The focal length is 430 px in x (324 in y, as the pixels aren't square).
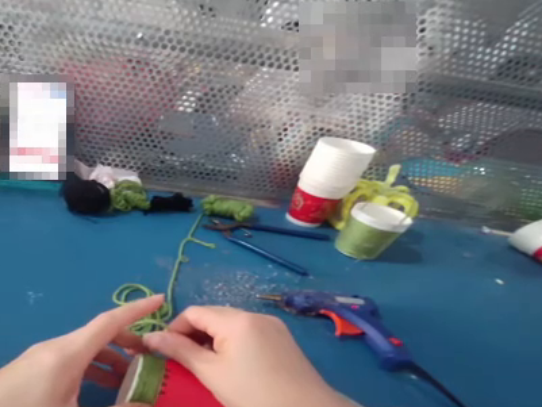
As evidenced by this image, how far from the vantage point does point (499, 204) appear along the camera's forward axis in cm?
93.6

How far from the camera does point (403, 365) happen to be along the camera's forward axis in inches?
15.57

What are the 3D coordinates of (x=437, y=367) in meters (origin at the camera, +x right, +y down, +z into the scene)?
(0.147, 0.199, 0.416)

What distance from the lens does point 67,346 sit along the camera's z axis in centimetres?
20.3

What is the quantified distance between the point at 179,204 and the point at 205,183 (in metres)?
0.105

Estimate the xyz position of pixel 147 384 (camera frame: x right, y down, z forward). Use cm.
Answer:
(-6.8, 13.7, 22.0)

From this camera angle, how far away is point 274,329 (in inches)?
9.40

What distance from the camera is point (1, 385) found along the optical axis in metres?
0.174

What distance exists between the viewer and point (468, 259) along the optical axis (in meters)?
0.683

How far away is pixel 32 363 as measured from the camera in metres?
0.189

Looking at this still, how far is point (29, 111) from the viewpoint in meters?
0.535

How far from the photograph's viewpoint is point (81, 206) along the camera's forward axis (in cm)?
50.4

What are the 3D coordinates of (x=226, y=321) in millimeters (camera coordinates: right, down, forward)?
(-25, 89, 237)

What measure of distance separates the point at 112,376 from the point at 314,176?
436 millimetres
